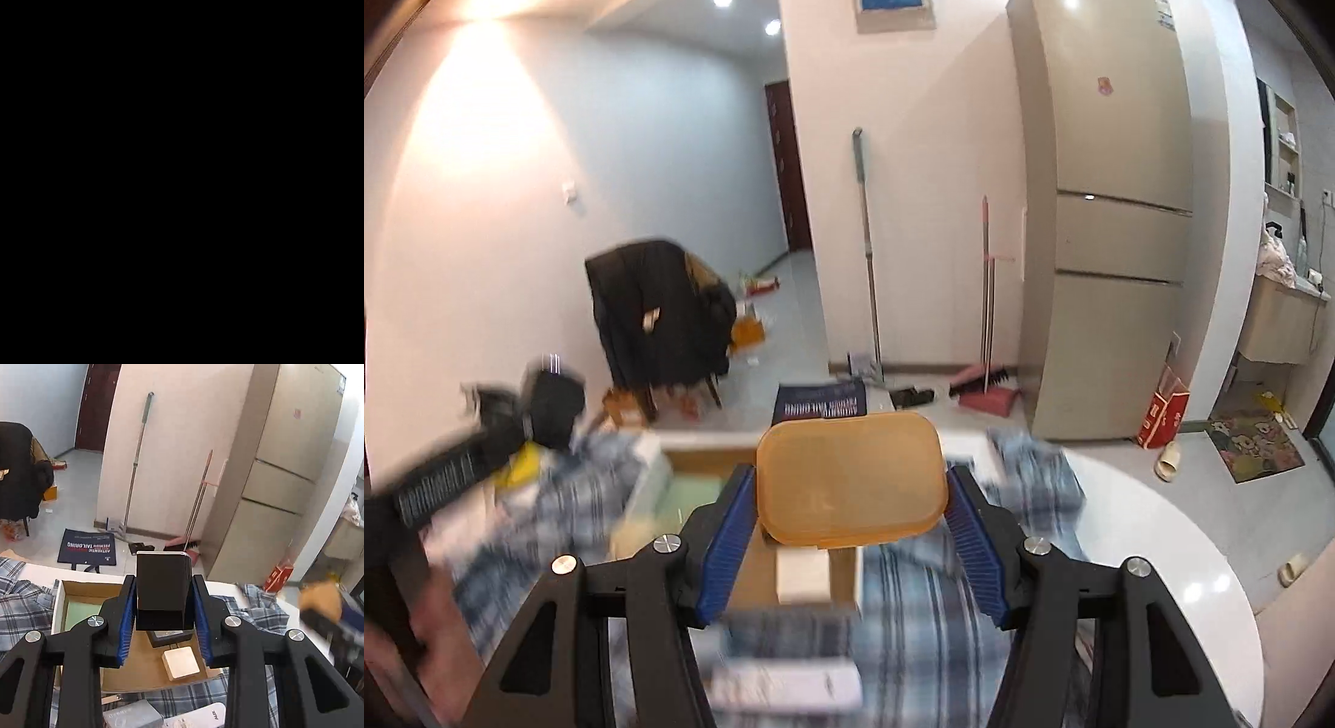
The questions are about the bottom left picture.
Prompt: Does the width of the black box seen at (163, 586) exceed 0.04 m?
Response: no

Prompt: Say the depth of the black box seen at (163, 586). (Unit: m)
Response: 0.101

